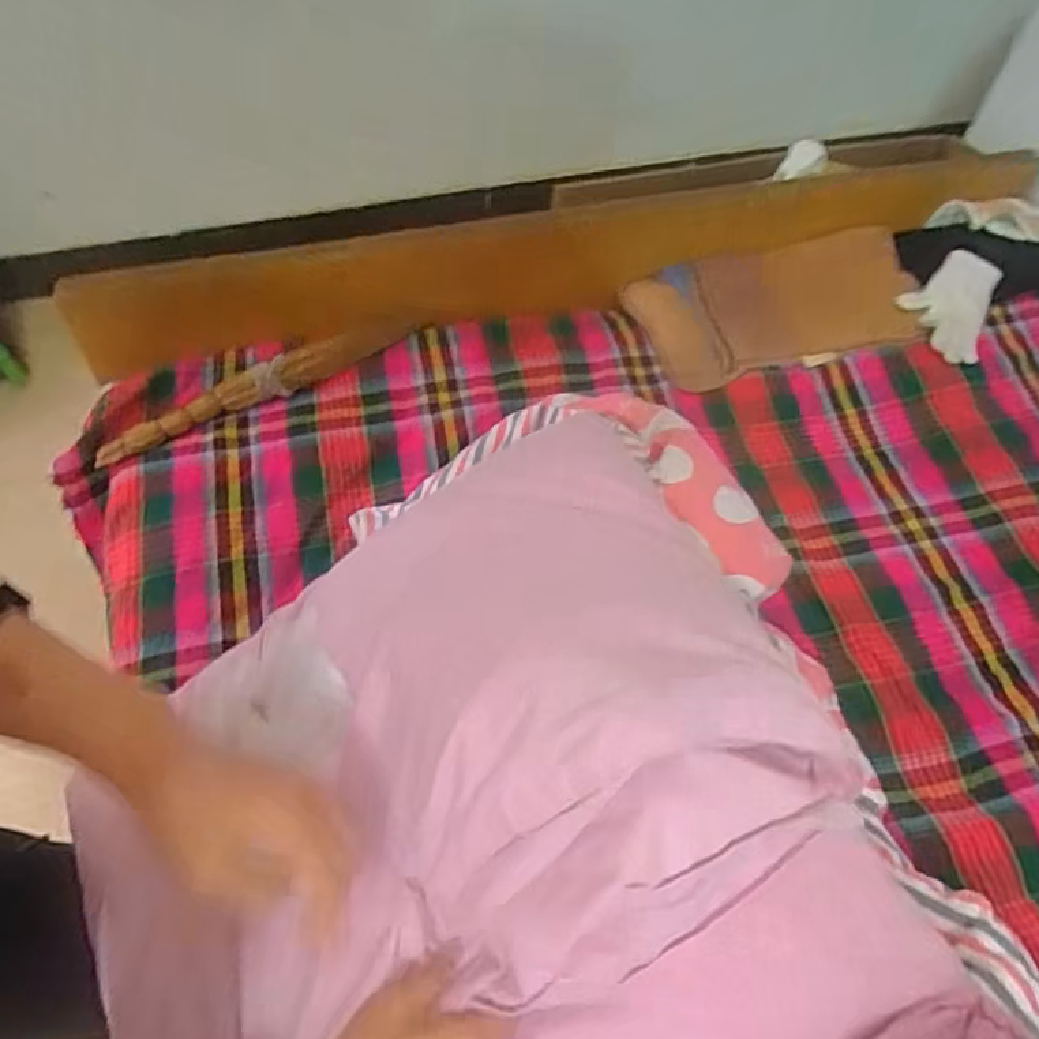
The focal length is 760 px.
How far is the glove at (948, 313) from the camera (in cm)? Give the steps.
Edges: (928, 339), (1001, 277)
Actual size ≈ 14.5 cm
Size in the image = √((1001 - 928)² + (339 - 277)²) = 96 px
Depth = focal length · actual size / size in the image = 760 · 14.5 / 96 = 114.8 cm
